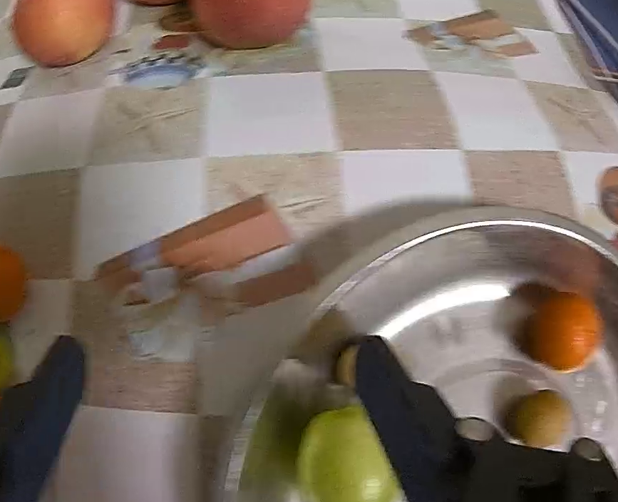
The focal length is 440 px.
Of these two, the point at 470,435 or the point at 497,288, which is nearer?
the point at 470,435

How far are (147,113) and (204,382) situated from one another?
148mm

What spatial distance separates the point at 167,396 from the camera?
0.174 metres

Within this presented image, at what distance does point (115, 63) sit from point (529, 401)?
0.298m

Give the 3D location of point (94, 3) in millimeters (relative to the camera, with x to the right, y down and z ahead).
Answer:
(-126, -154, 216)

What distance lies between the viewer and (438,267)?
0.181 m

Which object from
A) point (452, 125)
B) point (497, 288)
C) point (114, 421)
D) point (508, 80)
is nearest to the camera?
point (114, 421)

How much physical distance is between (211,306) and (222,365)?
0.087ft

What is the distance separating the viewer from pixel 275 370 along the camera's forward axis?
0.151m

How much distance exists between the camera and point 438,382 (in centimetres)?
18.2

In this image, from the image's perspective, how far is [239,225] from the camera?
199mm

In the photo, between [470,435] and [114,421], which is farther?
[114,421]

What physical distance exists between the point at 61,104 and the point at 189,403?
0.192 m

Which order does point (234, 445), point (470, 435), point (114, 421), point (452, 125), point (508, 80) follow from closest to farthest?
point (470, 435), point (234, 445), point (114, 421), point (452, 125), point (508, 80)

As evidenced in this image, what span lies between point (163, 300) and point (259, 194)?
6.6cm

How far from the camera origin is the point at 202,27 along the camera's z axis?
0.234 meters

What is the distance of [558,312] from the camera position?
0.554ft

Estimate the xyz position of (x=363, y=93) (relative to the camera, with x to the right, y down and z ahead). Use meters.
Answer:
(0.032, -0.085, 0.229)

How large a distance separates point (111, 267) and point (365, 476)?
0.145 metres

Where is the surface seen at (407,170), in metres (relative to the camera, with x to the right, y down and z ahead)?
(0.049, -0.038, 0.209)

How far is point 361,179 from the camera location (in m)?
0.207

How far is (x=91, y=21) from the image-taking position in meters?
0.219

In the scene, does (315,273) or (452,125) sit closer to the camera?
(315,273)
